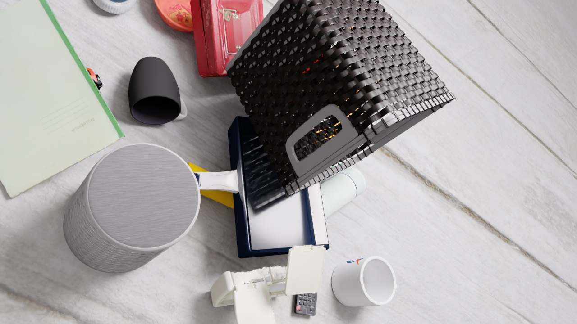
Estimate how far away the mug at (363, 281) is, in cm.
82.8
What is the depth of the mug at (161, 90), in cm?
73.3
